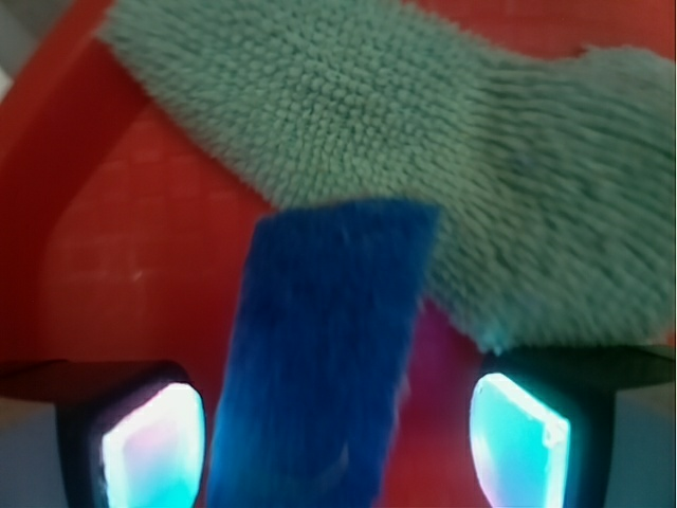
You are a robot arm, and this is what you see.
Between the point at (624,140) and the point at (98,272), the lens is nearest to the point at (624,140).
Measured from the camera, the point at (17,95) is 72 mm away.
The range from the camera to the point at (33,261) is 84 mm.
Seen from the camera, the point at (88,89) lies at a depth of 77 mm.
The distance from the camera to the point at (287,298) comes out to 69 mm.
